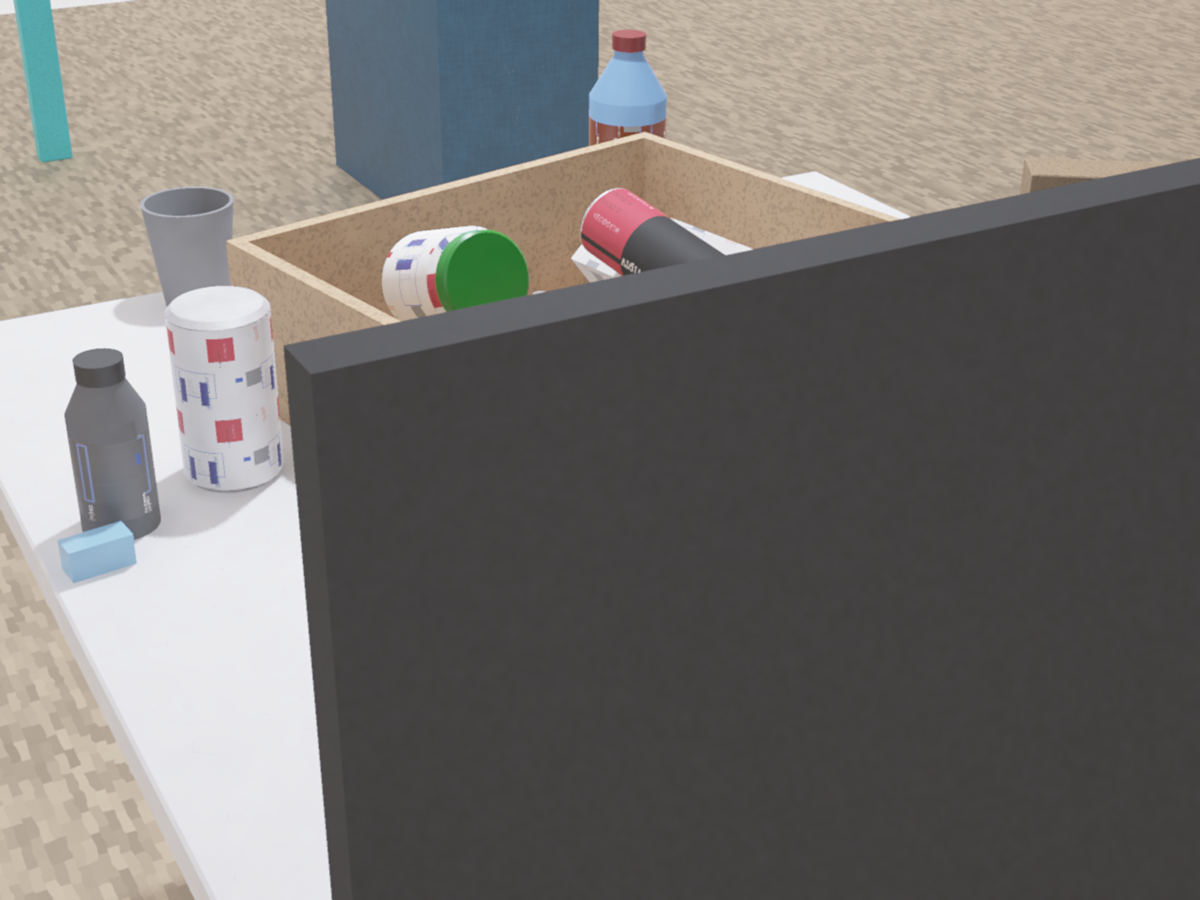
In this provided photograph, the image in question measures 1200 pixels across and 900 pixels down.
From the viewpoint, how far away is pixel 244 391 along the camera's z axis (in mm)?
1062

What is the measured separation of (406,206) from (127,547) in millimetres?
370

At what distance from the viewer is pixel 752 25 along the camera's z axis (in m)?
5.090

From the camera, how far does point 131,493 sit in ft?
3.366

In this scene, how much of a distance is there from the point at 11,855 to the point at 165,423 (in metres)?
0.821

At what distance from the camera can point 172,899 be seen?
1.729 meters

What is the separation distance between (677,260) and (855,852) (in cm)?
59.4

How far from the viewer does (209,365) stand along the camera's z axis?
41.22 inches

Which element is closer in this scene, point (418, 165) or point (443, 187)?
point (443, 187)

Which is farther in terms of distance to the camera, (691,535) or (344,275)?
(344,275)

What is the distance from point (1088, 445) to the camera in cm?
58.3

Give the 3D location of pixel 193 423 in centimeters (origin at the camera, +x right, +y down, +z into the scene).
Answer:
(-26.1, -1.7, 107.1)

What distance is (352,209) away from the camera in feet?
4.028

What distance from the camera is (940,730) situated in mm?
608

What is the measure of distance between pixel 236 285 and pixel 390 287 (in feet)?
0.357

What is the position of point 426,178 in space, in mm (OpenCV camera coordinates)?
(-354, -553, 3397)

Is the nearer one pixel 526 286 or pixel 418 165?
pixel 526 286
